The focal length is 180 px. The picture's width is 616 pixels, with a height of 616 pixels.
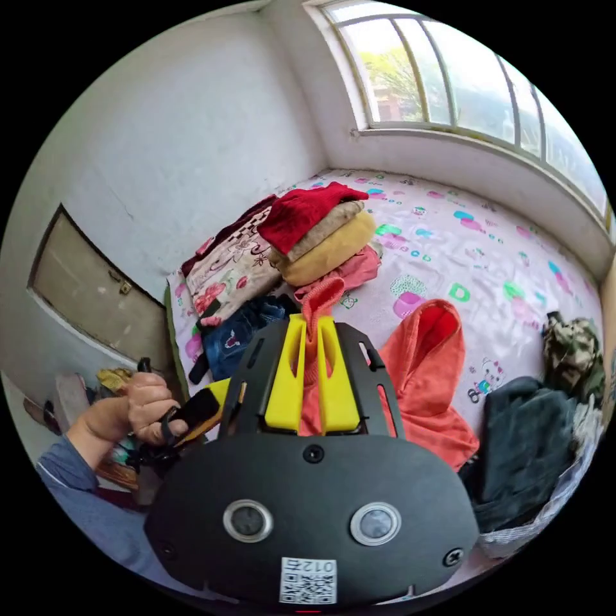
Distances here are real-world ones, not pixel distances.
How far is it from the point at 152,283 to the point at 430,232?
8.451 feet

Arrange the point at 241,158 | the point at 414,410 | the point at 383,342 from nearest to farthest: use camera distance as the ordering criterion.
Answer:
1. the point at 414,410
2. the point at 383,342
3. the point at 241,158

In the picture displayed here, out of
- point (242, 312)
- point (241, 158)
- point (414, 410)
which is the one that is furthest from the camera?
point (241, 158)

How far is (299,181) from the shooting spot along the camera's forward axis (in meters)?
2.017

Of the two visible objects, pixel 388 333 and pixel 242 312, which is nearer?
pixel 388 333

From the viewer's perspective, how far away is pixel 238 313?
855mm

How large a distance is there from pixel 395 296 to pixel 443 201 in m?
1.120

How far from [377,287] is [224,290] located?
0.915 metres

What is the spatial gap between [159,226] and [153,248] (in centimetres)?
24.5

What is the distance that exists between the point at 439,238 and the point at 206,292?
1540 millimetres

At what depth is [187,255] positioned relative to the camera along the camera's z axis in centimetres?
165.1

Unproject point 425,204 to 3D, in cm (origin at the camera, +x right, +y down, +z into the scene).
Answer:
(88.4, -83.6, 105.2)

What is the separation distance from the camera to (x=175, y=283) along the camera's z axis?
5.011ft

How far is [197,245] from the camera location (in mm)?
1671

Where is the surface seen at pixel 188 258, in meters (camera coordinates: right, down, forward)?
(-1.343, -0.620, 1.679)

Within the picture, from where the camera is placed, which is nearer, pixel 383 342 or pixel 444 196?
pixel 383 342

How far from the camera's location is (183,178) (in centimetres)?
119.7

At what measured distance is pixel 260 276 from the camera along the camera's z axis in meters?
1.038

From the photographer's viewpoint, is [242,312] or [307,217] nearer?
[307,217]

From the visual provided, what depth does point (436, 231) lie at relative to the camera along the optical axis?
0.865 metres

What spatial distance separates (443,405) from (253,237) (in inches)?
63.22

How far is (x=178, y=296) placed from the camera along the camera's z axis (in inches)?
54.04

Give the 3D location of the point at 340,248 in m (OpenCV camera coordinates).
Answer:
(0.117, -0.251, 0.658)
